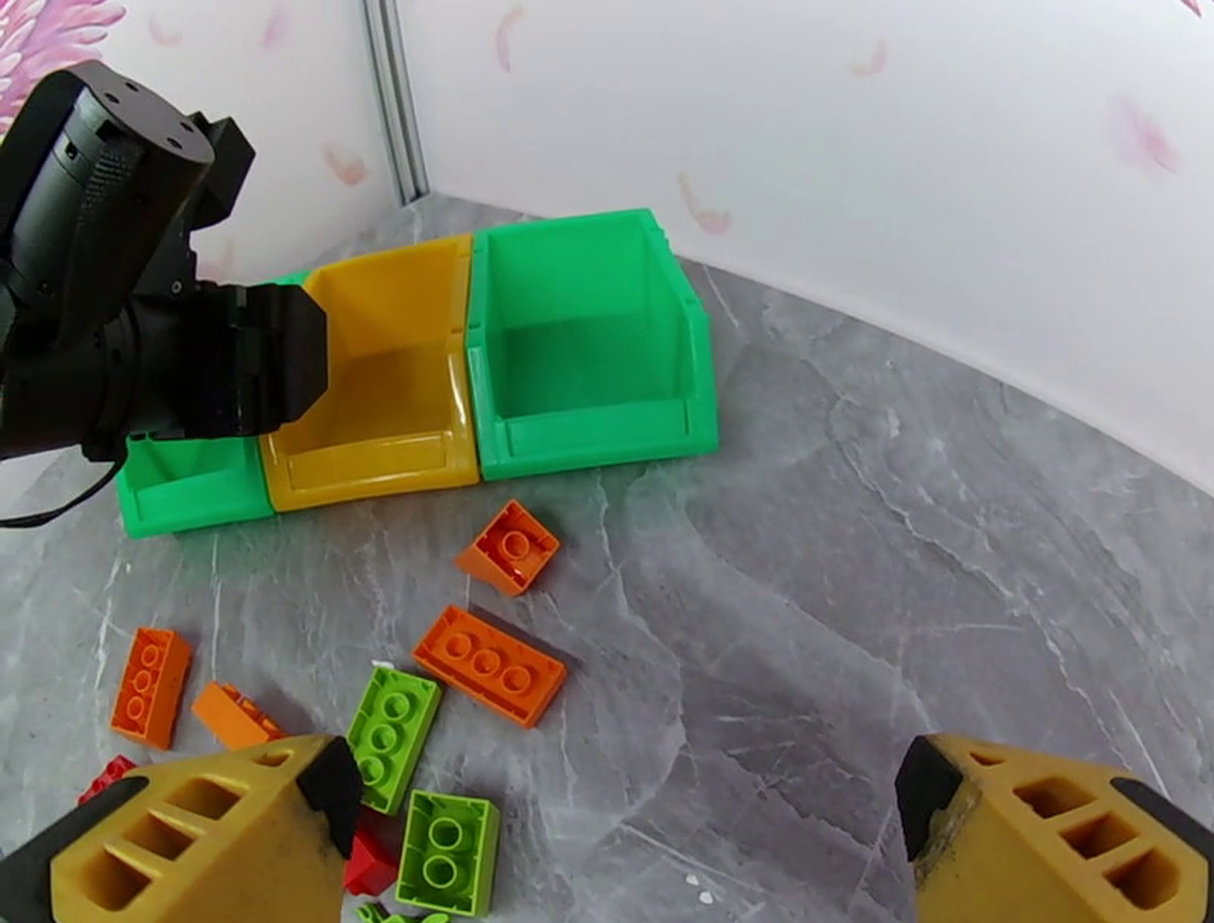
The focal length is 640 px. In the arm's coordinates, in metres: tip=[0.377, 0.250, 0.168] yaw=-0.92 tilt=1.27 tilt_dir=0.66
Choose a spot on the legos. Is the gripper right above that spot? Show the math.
Legos: pixel (489, 664)
Going straight down, the gripper lands at: (645, 889)
Offset right in the image ≈ -0.066 m
Offset up in the image ≈ 0.098 m
Image right, in the arm's axes = (cos(yaw), sin(yaw)) = (cos(-0.92), sin(-0.92)) = (0.606, -0.796)
Image up, in the arm's axes = (-sin(yaw), cos(yaw)) = (0.796, 0.606)
Move = offset right · image right + offset up · image up = -0.066 · (0.606, -0.796) + 0.098 · (0.796, 0.606) = (0.038, 0.112) m
Goal = tip + move = (0.377, 0.250) + (0.038, 0.112) = (0.415, 0.362) m
Distance to move = √(0.038² + 0.112²) = 0.118 m
Lined up (within 0.02 m)? 0.118 ≥ 0.02, so no
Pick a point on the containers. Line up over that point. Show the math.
Containers: pixel (584, 433)
Going straight down, the gripper lands at: (645, 889)
Offset right in the image ≈ -0.024 m
Offset up in the image ≈ 0.203 m
Image right, in the arm's axes = (cos(yaw), sin(yaw)) = (cos(-0.92), sin(-0.92)) = (0.606, -0.796)
Image up, in the arm's axes = (-sin(yaw), cos(yaw)) = (0.796, 0.606)
Move = offset right · image right + offset up · image up = -0.024 · (0.606, -0.796) + 0.203 · (0.796, 0.606) = (0.147, 0.142) m
Goal = tip + move = (0.377, 0.250) + (0.147, 0.142) = (0.524, 0.392) m
Distance to move = √(0.147² + 0.142²) = 0.204 m
Already lined up (within 0.02 m)? 0.204 ≥ 0.02, so no
